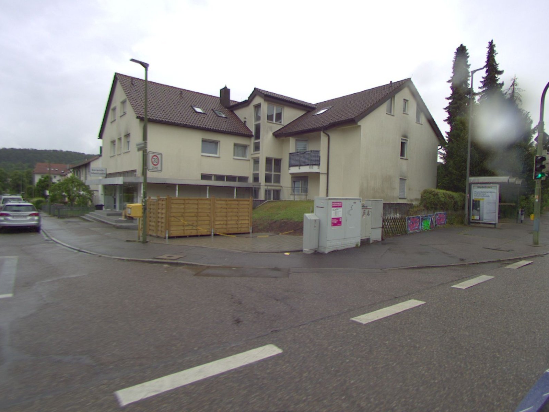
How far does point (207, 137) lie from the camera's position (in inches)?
980

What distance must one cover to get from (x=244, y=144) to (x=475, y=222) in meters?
17.1

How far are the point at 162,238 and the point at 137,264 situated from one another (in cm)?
440

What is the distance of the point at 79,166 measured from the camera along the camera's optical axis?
58846 mm

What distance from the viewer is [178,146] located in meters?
23.6

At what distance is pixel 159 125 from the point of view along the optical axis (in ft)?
74.4

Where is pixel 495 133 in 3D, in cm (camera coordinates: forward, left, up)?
(2197, -1457, 457)

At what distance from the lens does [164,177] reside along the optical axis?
70.1 ft

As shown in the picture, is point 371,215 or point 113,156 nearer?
point 371,215

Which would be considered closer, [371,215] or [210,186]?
[371,215]

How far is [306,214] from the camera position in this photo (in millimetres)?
9806

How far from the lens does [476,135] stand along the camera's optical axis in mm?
22325

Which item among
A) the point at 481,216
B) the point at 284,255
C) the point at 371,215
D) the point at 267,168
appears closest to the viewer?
the point at 284,255

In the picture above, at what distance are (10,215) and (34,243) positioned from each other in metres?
5.37

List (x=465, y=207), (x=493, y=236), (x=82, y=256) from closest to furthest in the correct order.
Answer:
(x=82, y=256)
(x=493, y=236)
(x=465, y=207)

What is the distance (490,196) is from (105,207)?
2847cm

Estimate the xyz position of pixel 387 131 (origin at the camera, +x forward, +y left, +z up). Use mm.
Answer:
(22398, -7524, 4774)

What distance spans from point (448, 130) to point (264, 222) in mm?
20826

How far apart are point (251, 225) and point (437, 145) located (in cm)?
1877

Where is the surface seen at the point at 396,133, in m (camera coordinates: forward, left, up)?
(23.03, -8.33, 4.80)

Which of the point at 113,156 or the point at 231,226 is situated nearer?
the point at 231,226

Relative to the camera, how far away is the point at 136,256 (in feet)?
32.1

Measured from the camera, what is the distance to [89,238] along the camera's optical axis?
14123 millimetres
